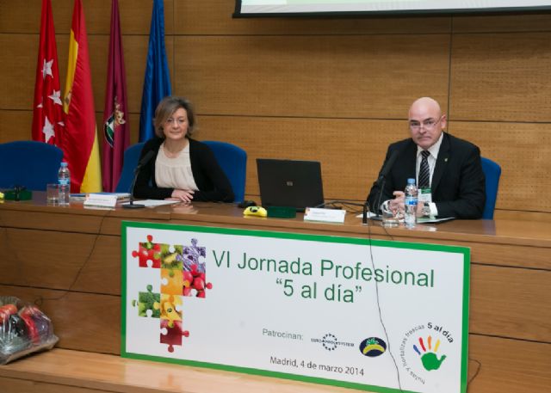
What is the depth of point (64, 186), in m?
3.35
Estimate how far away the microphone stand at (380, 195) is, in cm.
291.4
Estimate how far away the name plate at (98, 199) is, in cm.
318.6
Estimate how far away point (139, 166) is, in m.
3.25
